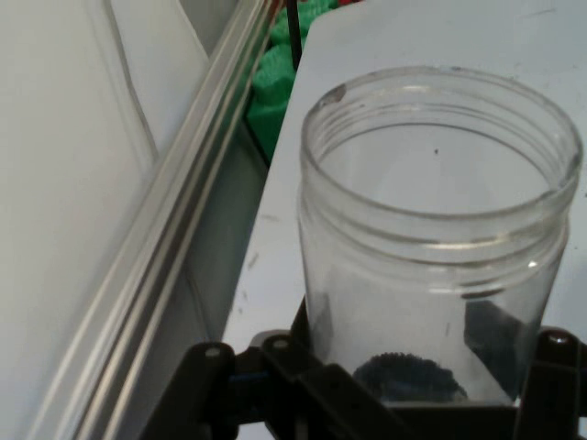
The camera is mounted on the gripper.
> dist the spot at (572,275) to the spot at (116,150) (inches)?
21.2 in
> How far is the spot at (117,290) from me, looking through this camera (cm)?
57.8 cm
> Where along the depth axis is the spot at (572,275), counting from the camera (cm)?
37.9 cm
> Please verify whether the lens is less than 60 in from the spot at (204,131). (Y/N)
Y
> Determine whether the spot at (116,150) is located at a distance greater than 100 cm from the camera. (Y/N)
N
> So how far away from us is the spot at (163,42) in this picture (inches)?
32.6 in
